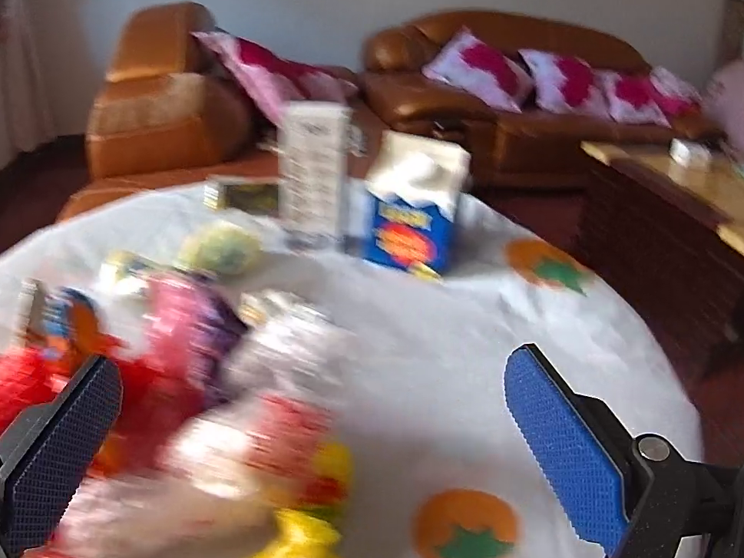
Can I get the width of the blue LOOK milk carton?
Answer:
Close to 77 mm.
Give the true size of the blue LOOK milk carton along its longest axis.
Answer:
It comes to about 116 mm.
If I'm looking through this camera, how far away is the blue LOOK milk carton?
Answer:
Its depth is about 380 mm.
